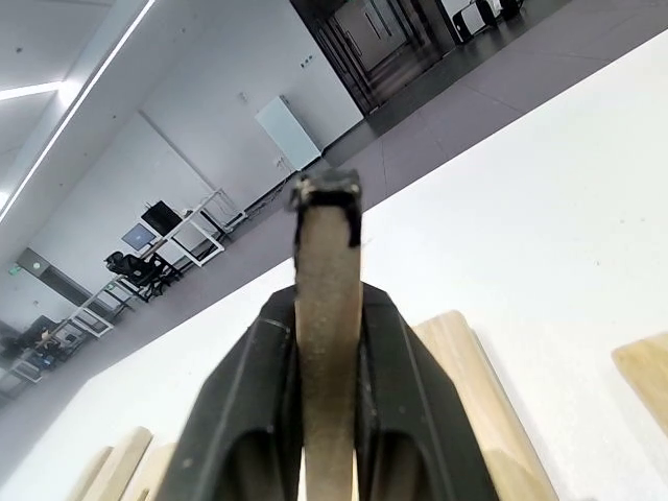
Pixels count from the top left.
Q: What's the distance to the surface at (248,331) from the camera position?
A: about 68 mm
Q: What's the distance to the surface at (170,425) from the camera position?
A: about 320 mm
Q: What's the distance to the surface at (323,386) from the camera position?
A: about 66 mm
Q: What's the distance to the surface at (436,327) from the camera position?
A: about 176 mm
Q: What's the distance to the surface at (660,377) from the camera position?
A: about 108 mm
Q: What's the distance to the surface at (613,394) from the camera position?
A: about 118 mm
